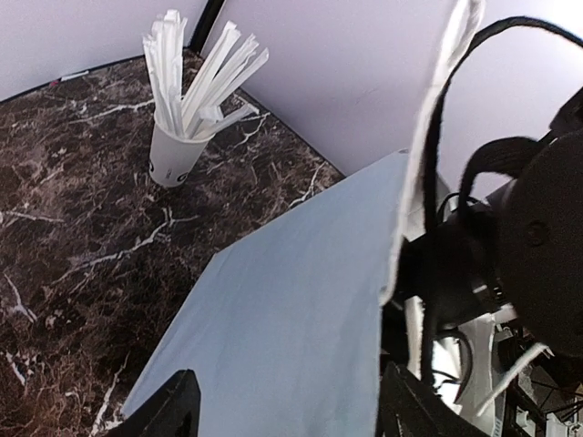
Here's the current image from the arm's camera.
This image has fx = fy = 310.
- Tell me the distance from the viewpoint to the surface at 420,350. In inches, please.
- 6.0 in.
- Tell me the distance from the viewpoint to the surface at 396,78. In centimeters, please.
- 59.9 cm.
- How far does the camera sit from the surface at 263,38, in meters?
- 0.689 m.
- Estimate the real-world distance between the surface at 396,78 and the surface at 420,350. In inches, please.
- 24.0 in.
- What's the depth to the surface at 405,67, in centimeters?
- 57.7 cm.
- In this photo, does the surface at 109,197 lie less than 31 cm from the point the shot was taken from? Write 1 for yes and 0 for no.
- 0
